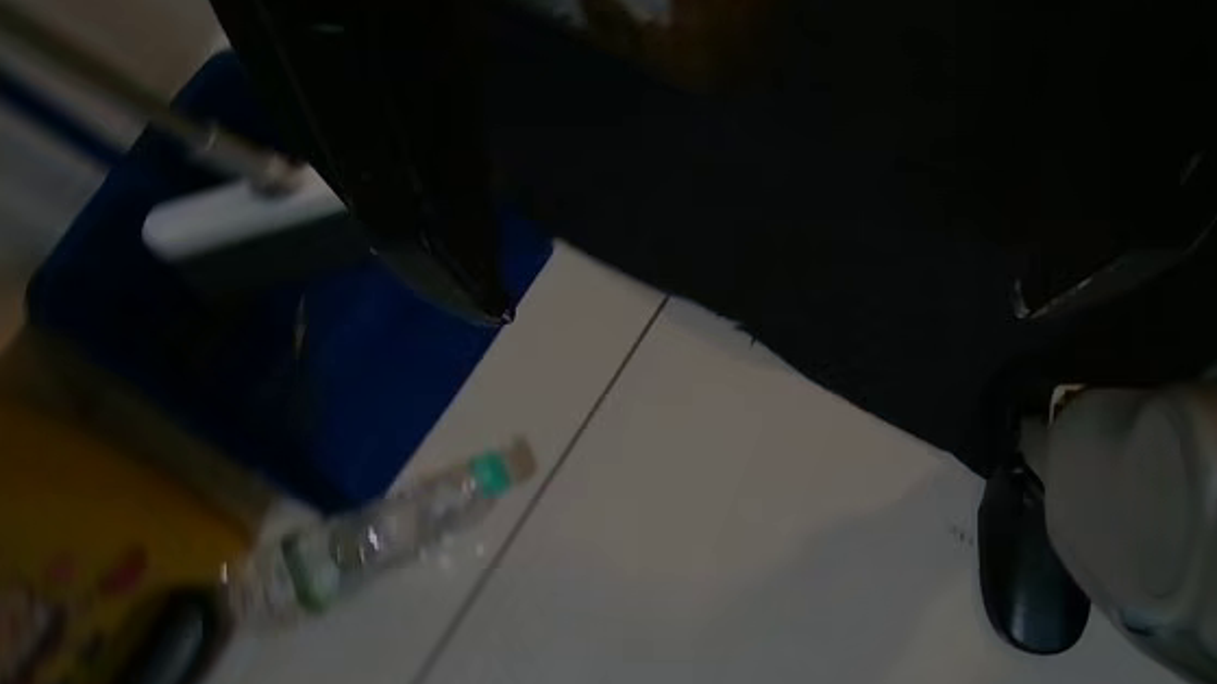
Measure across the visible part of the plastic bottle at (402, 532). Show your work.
Physical size ≈ 20.8 cm
Edges: (229, 604), (513, 487)
Size in the image = sqrt((513 - 229)^2 + (604 - 487)^2) = 307 px
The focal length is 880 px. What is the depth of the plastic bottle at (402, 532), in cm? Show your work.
Depth = focal length * physical size / size in the image = 880 * 20.8 / 307 = 59.6 cm
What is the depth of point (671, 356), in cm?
63.3
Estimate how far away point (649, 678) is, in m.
0.613
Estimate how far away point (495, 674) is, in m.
0.616
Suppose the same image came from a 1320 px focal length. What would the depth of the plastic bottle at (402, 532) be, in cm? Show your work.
Depth = focal length * physical size / size in the image = 1320 * 20.8 / 307 = 89.4 cm
